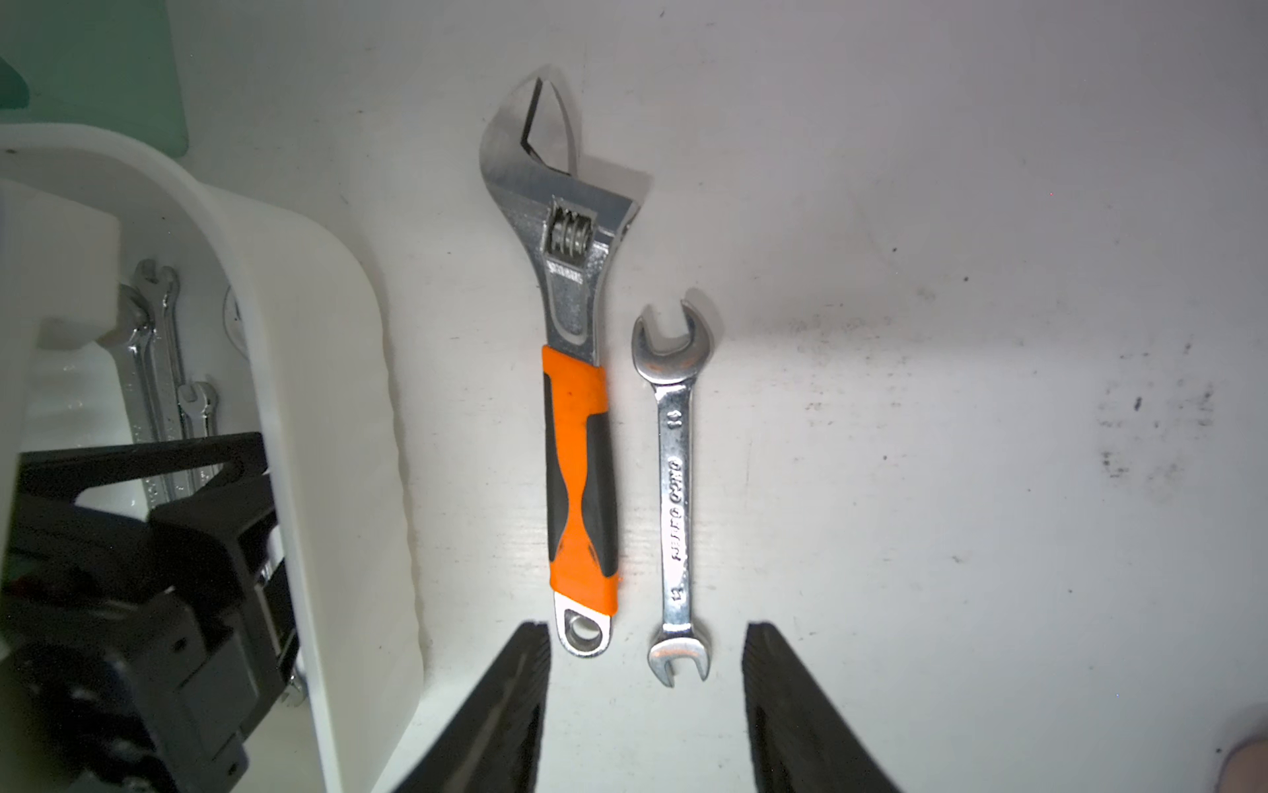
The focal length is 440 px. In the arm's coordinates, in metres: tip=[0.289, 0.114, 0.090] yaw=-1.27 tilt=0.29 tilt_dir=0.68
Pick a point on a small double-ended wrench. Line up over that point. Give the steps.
Small double-ended wrench: at (675, 481)
Where the gripper would land: (660, 490)
Error right in the image ≈ 0.007 m
Error up in the image ≈ 0.004 m
Image right, in the arm's axes = (cos(yaw), sin(yaw)) = (cos(-1.27), sin(-1.27)) = (0.296, -0.955)
Image up, in the arm's axes = (-sin(yaw), cos(yaw)) = (0.955, 0.296)
Move = error right × image right + error up × image up = 0.007 × (0.296, -0.955) + 0.004 × (0.955, 0.296) = (0.006, -0.006) m
Target = tip + move = (0.289, 0.114) + (0.006, -0.006) = (0.295, 0.108) m
Distance to move = √(0.006² + (-0.006)²) = 0.008 m
Lined up before the move (within 0.02 m)? 0.008 < 0.02, so yes
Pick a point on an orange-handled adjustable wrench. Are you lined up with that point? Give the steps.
Orange-handled adjustable wrench: at (576, 447)
Where the gripper would land: (660, 490)
Error right in the image ≈ -0.030 m
Error up in the image ≈ 0.019 m
Image right, in the arm's axes = (cos(yaw), sin(yaw)) = (cos(-1.27), sin(-1.27)) = (0.296, -0.955)
Image up, in the arm's axes = (-sin(yaw), cos(yaw)) = (0.955, 0.296)
Move = error right × image right + error up × image up = -0.030 × (0.296, -0.955) + 0.019 × (0.955, 0.296) = (0.009, 0.034) m
Target = tip + move = (0.289, 0.114) + (0.009, 0.034) = (0.298, 0.148) m
Distance to move = √(0.009² + 0.034²) = 0.035 m
Lined up (within 0.02 m)? 0.035 ≥ 0.02, so no
